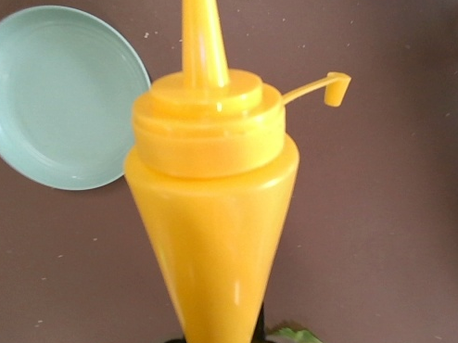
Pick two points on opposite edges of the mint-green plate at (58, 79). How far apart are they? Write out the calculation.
Actual size ≈ 19.6 cm
Opposite edges: (32, 178), (78, 10)
Apparent size = √((78 - 32)² + (178 - 10)²) = 174 px
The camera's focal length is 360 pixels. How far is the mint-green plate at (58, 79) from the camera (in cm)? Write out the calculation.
Distance = focal length · actual size / apparent size = 360 · 19.6 / 174 = 40.6 cm
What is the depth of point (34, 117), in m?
0.421
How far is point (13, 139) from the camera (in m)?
0.420
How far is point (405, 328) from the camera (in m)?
0.519
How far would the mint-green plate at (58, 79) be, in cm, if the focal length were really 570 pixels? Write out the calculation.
Distance = focal length · actual size / apparent size = 570 · 19.6 / 174 = 64.2 cm
